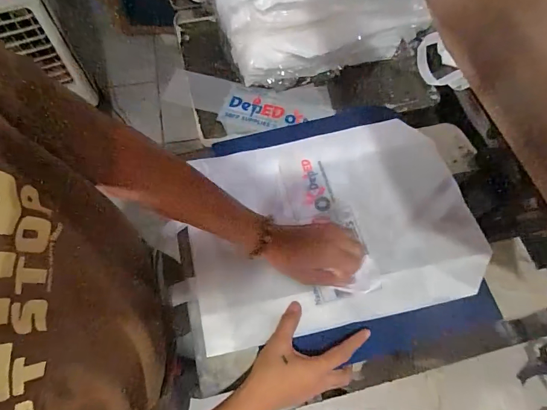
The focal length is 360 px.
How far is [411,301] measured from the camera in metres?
0.49

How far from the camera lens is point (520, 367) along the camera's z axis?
59.3 centimetres

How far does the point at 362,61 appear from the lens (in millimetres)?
823

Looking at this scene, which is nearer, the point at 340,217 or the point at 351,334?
the point at 351,334

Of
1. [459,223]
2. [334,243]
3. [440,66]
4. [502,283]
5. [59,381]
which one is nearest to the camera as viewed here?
[59,381]

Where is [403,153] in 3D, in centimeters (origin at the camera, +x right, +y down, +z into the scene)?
(20.6, -8.1, 57.8)

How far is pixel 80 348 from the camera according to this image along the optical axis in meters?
0.30

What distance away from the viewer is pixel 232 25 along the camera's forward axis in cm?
75.7

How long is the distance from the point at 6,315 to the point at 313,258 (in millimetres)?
329

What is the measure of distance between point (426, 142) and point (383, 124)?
71mm

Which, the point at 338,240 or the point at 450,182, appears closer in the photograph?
the point at 338,240

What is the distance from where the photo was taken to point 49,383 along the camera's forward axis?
0.843 ft

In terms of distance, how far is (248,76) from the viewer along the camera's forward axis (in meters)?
0.79

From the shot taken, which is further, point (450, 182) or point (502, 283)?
point (502, 283)

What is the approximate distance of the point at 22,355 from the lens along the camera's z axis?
0.760ft

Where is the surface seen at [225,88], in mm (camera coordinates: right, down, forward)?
(-106, -257, 794)

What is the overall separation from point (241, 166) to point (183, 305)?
0.749ft

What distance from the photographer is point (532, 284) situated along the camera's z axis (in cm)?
65.5

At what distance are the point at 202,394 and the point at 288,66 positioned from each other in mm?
640

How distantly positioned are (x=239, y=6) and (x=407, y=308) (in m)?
0.64

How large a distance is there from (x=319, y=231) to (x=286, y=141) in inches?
7.66

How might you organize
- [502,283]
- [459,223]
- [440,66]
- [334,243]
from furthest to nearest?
[440,66]
[502,283]
[459,223]
[334,243]

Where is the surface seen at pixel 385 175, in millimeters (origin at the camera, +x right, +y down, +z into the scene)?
(174, -47, 570)
